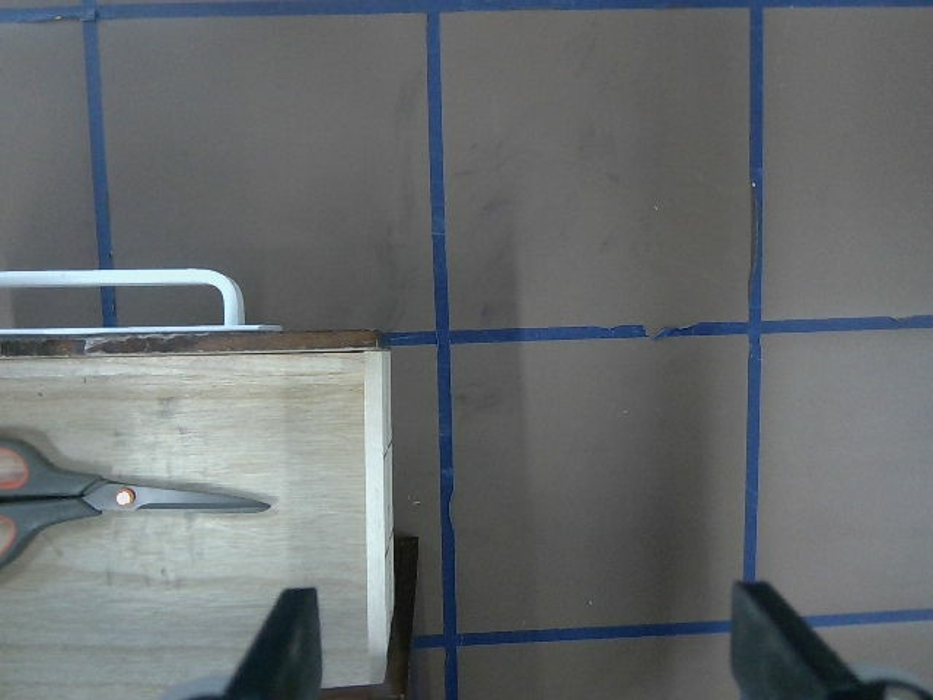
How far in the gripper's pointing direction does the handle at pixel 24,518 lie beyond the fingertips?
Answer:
21.4 cm.
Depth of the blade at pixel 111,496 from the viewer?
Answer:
38.3 cm.
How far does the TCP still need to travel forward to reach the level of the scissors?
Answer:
21.8 cm.
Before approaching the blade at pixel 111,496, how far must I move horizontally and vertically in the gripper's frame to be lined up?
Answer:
Left by 21.6 cm, down by 4.5 cm.
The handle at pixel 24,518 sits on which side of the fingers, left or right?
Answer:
Left.
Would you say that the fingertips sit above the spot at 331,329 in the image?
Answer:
No.
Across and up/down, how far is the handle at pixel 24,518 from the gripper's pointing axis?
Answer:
Left by 26.3 cm, down by 5.6 cm.
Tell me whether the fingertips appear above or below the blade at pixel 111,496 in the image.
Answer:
Below.
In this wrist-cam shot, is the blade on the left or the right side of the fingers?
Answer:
Left.
